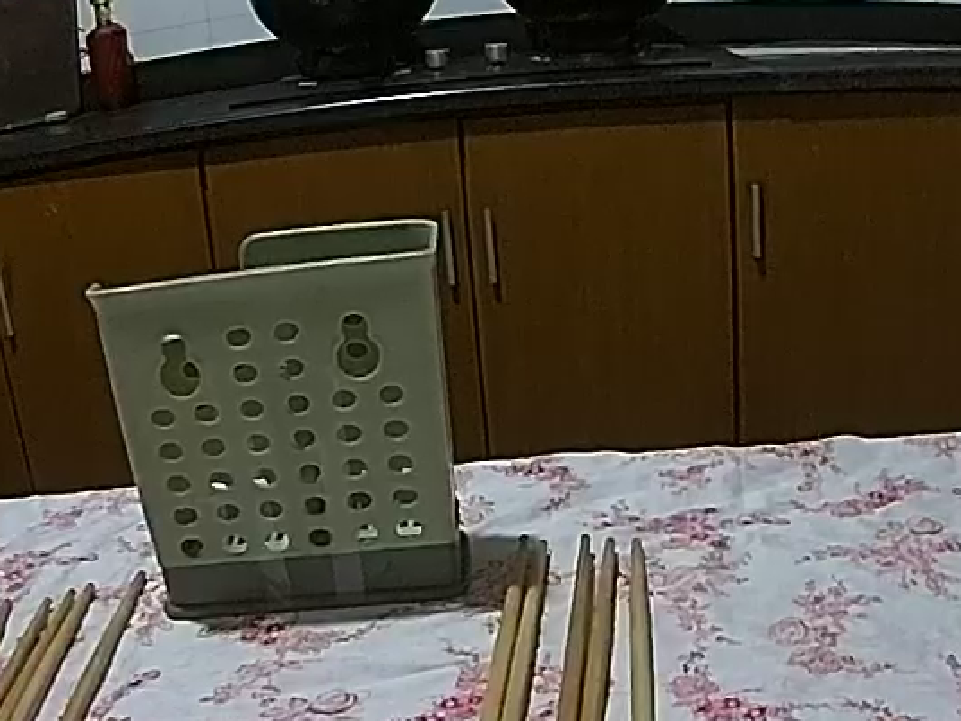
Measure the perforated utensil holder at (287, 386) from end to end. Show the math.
Physical span ≈ 15.4 cm
Opposite edges: (262, 233), (296, 606)
Apparent span = sqrt((296 - 262)^2 + (606 - 233)^2) = 375 px
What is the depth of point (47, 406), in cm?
159.7
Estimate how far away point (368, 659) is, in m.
0.40
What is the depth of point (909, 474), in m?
0.53
